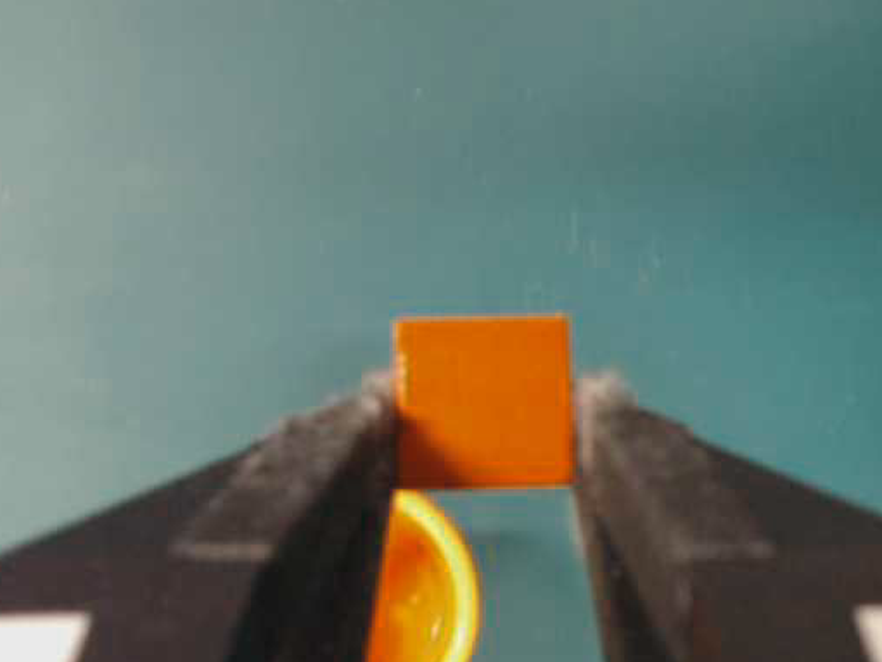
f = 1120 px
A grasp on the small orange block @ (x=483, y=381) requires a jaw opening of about 2.3 centimetres.
